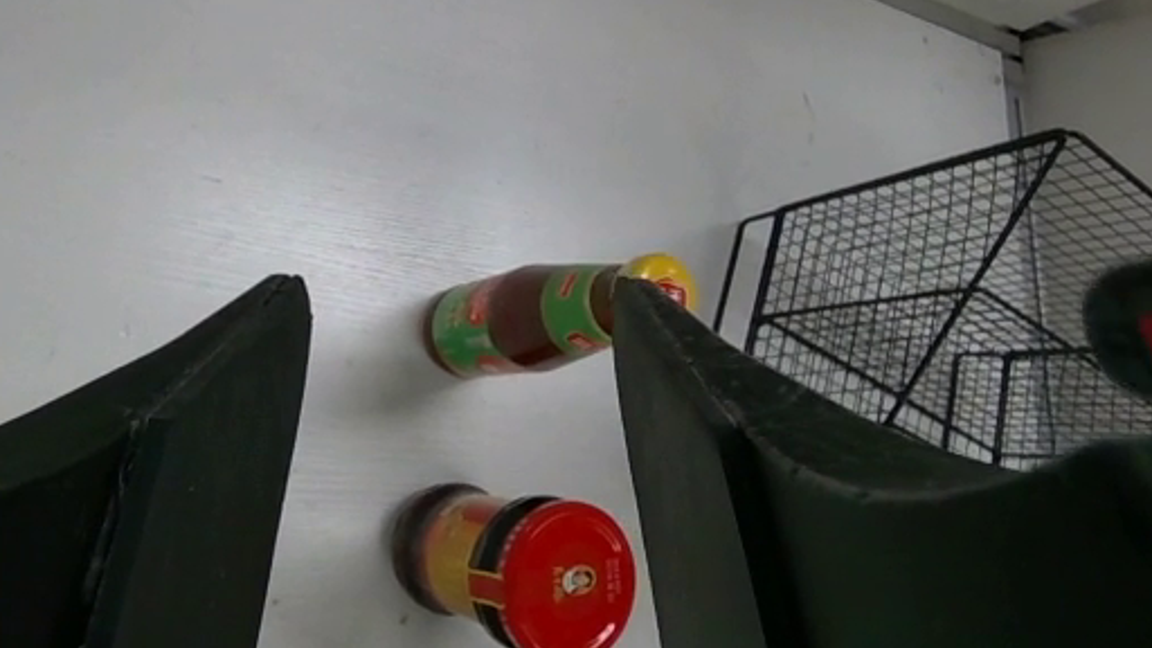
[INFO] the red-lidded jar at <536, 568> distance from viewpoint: 0.357m
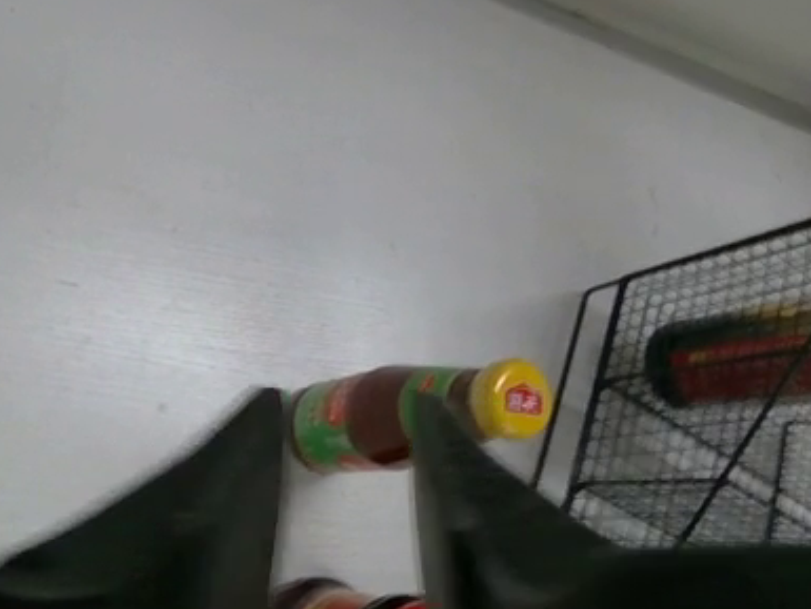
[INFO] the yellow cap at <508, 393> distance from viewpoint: 0.323m
